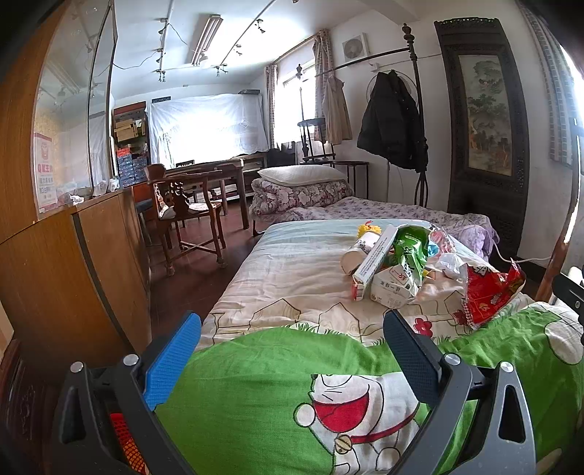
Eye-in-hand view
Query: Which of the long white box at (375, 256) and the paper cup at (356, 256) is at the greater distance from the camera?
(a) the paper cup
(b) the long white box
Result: (a)
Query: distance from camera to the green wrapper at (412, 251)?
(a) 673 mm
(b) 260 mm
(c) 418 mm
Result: (b)
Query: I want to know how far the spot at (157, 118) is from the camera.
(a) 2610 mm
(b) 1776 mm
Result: (a)
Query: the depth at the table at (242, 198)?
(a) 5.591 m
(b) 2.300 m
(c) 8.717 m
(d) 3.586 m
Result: (b)
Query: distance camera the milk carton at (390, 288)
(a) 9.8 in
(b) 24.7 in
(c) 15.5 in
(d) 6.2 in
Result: (a)
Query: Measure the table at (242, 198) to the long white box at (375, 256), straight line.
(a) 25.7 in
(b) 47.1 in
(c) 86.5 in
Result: (c)
